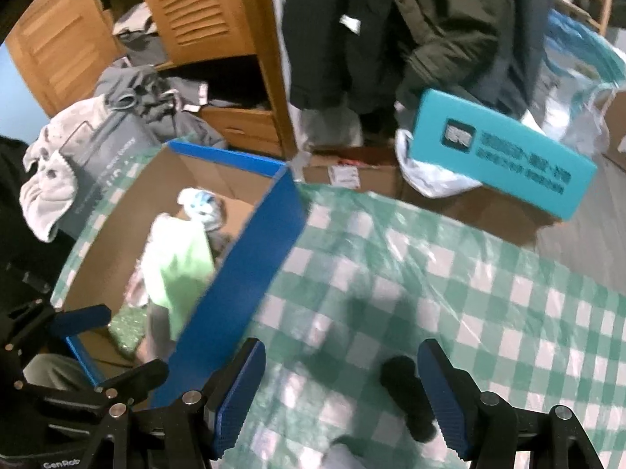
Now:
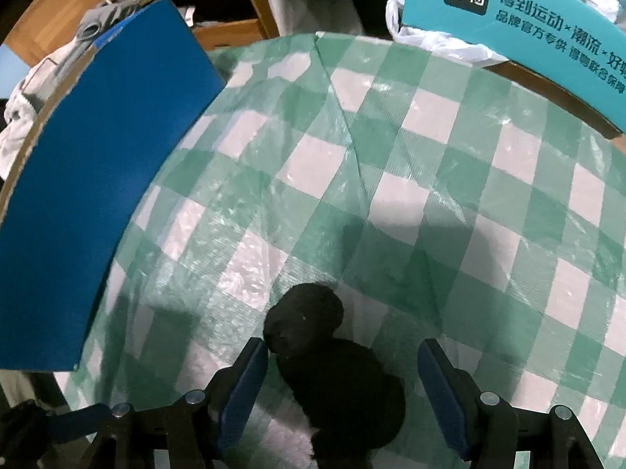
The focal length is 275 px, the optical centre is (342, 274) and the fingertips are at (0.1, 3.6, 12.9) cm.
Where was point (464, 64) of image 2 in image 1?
[458, 223]
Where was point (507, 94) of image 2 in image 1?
[480, 242]
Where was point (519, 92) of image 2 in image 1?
[486, 239]
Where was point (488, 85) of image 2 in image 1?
[470, 238]
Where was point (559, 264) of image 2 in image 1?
[504, 331]
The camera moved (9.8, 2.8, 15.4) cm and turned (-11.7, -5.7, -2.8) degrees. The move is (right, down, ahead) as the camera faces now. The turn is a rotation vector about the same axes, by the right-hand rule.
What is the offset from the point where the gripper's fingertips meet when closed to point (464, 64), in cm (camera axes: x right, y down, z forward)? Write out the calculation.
In image 1: (458, 223)
Lens distortion: too large to triangulate
Estimated depth ≈ 13.5 cm
Right of the camera ≈ 8.6 cm
Down from the camera ≈ -14.7 cm
From the fingertips = (right, down, depth) - fingertips = (8.6, -14.7, 13.5) - (0.1, 3.6, 12.9) = (8.5, -18.3, 0.6) cm
Between the fingers? no
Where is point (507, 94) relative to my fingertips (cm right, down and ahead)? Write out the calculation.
In image 1: (480, 242)
Lens distortion: too large to triangulate
Estimated depth ≈ 12.9 cm
Right of the camera ≈ 11.0 cm
Down from the camera ≈ -12.0 cm
From the fingertips = (right, down, depth) - fingertips = (11.0, -12.0, 12.9) - (0.1, 3.6, 12.9) = (10.9, -15.6, 0.0) cm
Between the fingers? no
